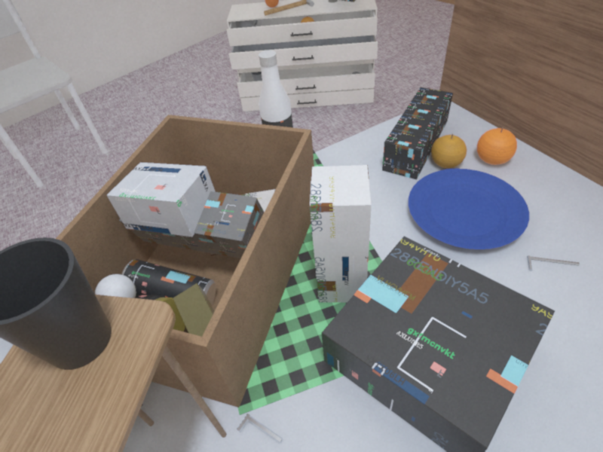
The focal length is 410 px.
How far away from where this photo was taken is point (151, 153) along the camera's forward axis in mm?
678

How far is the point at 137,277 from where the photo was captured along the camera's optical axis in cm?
61.1

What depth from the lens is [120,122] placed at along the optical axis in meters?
2.617

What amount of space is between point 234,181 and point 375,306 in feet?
1.265

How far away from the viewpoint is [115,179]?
0.609m

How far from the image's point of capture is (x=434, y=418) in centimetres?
44.8

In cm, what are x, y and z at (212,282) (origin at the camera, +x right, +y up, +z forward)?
(-13.4, -8.4, 62.0)

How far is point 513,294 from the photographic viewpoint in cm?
52.4

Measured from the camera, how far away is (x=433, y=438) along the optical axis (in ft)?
1.582

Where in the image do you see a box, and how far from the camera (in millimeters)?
(340, 230), 510 millimeters

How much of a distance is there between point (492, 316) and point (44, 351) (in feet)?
1.530

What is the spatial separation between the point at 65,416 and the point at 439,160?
2.344 ft

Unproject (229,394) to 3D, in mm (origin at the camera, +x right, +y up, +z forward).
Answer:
(-88, -206, 506)

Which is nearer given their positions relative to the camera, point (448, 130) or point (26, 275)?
point (26, 275)

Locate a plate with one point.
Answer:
(469, 209)

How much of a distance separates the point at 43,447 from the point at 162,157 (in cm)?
51.3

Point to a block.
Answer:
(194,309)

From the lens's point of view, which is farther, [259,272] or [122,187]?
[122,187]

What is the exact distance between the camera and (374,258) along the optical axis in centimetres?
68.2

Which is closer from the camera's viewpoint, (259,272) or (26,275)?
(26,275)
